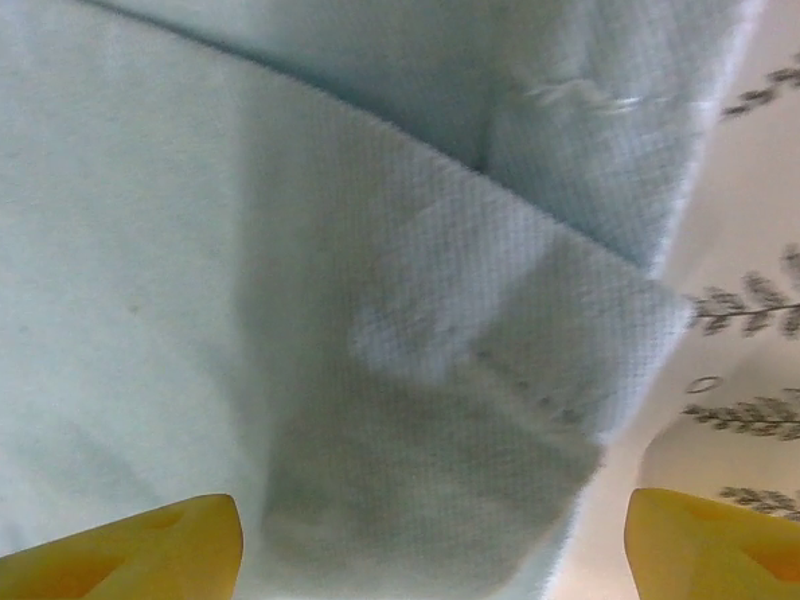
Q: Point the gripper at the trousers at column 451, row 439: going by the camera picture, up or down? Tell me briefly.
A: Up, as the camera sees it.
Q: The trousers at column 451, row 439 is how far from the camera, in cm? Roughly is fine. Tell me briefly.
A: Around 9 cm.
